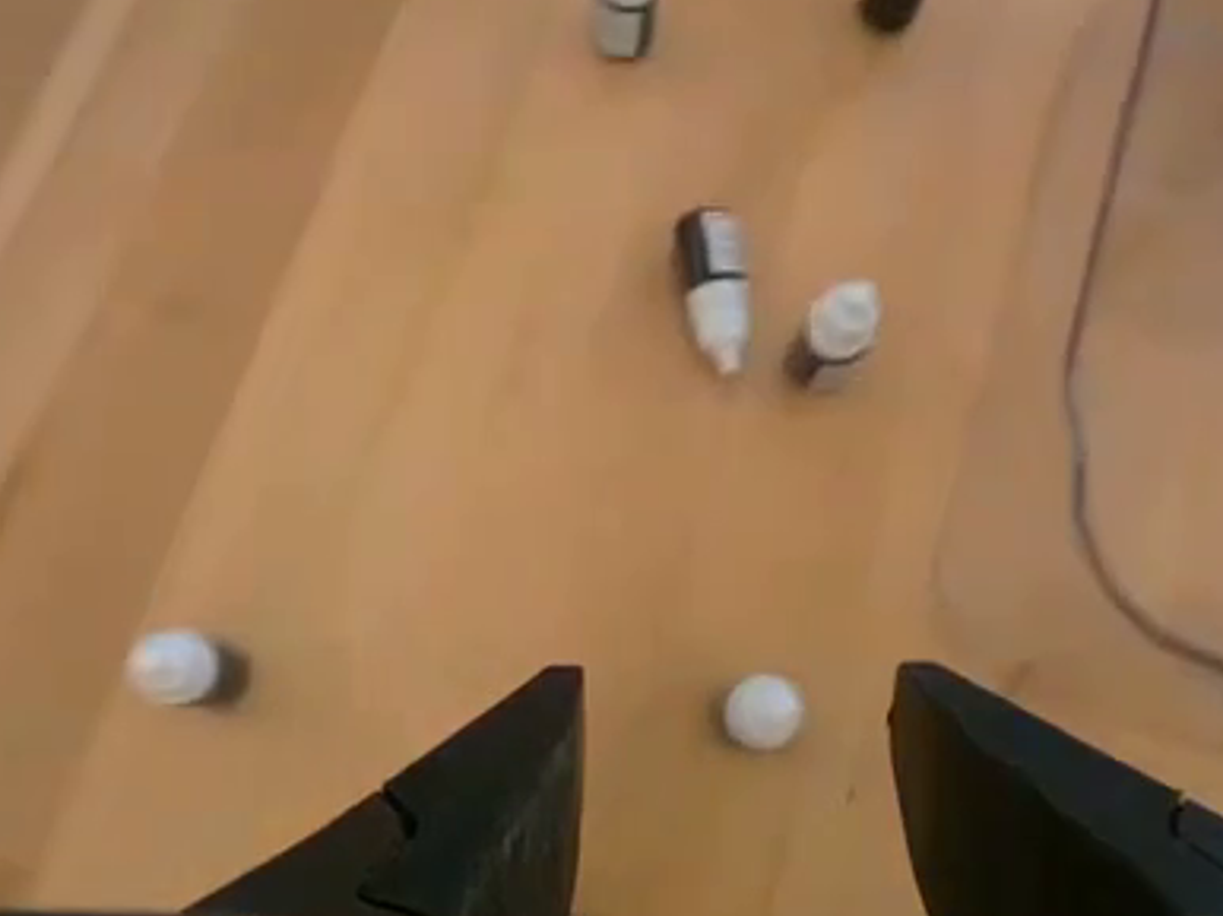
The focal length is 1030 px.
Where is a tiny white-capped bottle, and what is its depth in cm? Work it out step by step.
Position in the image: (711, 255)
Edges: (705, 207), (723, 374)
Size in pixels = √((723 − 705)² + (374 − 207)²) = 168 px
True size ≈ 4.9 cm
Distance = focal length × true size / size in pixels = 1030 × 4.9 / 168 = 30.0 cm
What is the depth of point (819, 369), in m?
0.293
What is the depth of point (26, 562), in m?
0.282
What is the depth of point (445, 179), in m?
0.317
